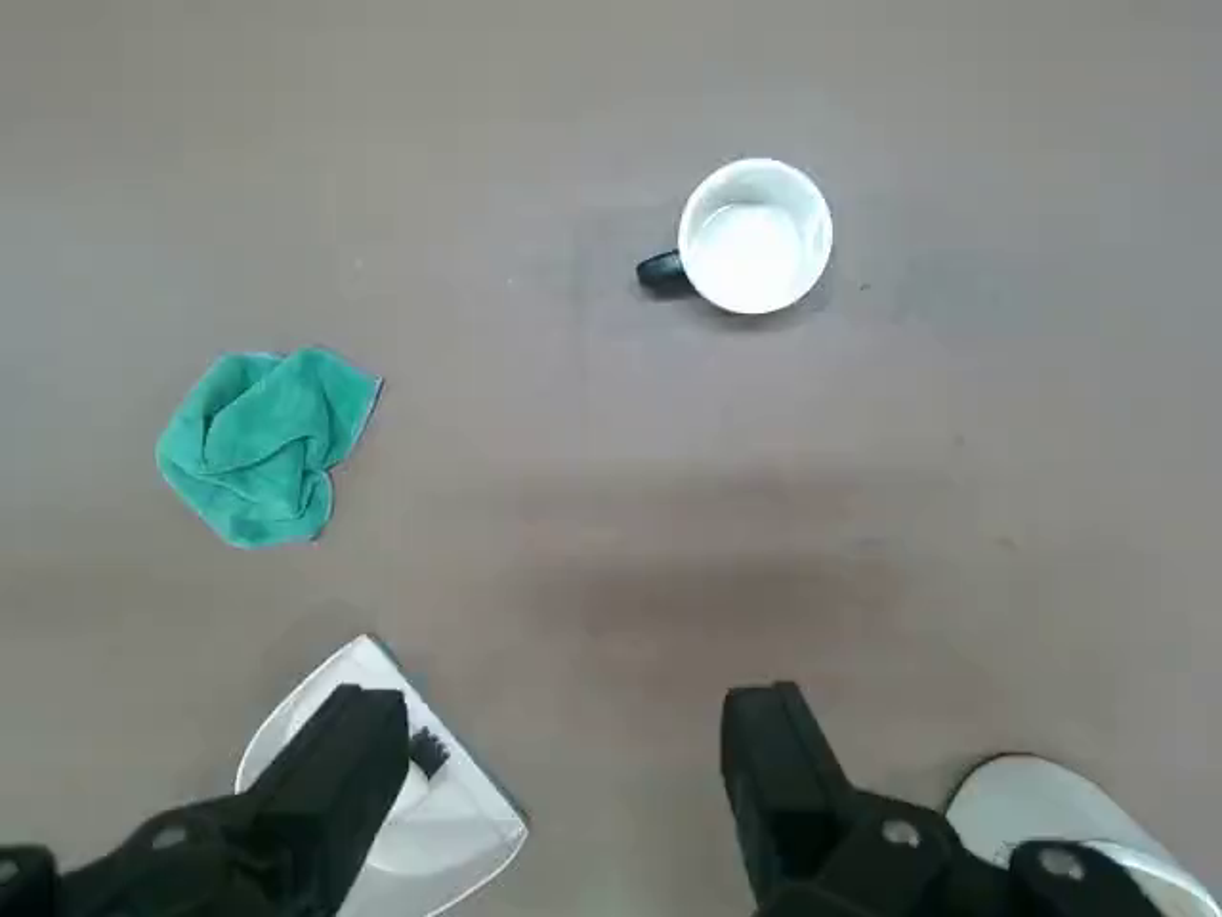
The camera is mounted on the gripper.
### Tell me how long the green cloth at (249,447) is, end to end. Use cm.
16.0 cm

### Say the depth of the green cloth at (249,447). Use cm.
54.2 cm

